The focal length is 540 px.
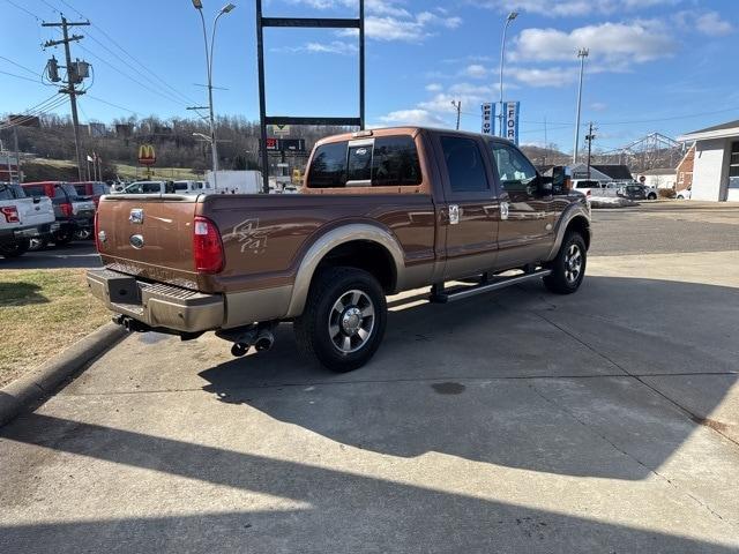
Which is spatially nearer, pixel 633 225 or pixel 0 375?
pixel 0 375

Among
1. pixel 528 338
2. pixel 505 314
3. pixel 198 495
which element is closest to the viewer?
pixel 198 495

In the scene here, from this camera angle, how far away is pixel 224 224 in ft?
12.0

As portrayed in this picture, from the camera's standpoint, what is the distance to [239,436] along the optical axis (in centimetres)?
356

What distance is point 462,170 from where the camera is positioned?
18.4 feet

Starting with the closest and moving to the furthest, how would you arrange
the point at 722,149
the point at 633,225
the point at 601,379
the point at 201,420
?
the point at 201,420, the point at 601,379, the point at 633,225, the point at 722,149

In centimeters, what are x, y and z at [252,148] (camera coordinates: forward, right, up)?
(4481, -966, 1061)

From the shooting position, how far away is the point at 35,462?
10.8ft

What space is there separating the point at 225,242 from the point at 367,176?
95.6 inches

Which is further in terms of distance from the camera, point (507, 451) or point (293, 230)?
point (293, 230)

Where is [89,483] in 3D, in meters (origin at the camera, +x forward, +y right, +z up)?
(3.05, -1.57, -1.16)

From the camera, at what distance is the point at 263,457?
329 centimetres

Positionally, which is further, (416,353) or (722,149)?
(722,149)

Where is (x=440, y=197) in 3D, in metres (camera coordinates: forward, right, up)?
(5.21, 0.68, 0.76)

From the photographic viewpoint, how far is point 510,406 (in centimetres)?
395

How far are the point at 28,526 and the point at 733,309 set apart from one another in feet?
24.9

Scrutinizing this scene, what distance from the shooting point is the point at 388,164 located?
18.0 feet

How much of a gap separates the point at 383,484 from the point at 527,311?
4.32m

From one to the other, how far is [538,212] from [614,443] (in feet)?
12.6

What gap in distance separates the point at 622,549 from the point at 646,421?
1.50 m

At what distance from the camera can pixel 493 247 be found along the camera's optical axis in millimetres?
5992

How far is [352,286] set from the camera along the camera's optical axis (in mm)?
4527

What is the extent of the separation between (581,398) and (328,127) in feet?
23.0
